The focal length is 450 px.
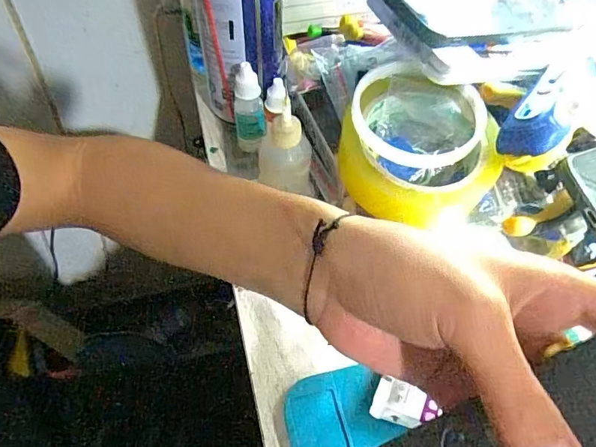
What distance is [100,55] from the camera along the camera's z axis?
580 mm

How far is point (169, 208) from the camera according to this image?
0.304 metres

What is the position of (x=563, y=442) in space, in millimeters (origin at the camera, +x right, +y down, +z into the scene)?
(90, 74, 155)

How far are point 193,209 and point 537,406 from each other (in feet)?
0.708

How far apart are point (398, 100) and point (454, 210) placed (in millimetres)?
93

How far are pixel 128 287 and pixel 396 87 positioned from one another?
847mm

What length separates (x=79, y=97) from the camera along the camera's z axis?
636 millimetres

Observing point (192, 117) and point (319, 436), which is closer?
point (319, 436)

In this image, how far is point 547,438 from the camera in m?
0.156

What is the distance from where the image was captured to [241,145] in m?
0.379

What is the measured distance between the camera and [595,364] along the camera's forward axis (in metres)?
0.176

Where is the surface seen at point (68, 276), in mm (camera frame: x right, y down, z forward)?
(-491, 113, 948)

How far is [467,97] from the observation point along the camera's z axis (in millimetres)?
304

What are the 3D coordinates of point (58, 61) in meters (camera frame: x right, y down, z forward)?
(-0.313, -0.211, 0.580)

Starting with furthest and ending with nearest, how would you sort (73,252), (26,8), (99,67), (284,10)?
(73,252)
(99,67)
(26,8)
(284,10)

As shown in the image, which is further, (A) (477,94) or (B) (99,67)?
(B) (99,67)

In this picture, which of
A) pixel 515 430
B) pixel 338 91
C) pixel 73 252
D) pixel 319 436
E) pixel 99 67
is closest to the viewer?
pixel 515 430

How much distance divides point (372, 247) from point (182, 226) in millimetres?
151

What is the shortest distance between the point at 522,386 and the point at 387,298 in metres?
0.056

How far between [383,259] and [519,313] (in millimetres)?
63

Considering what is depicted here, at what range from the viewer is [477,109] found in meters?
0.297

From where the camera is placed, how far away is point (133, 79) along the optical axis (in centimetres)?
62.5

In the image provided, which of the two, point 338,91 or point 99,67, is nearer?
point 338,91
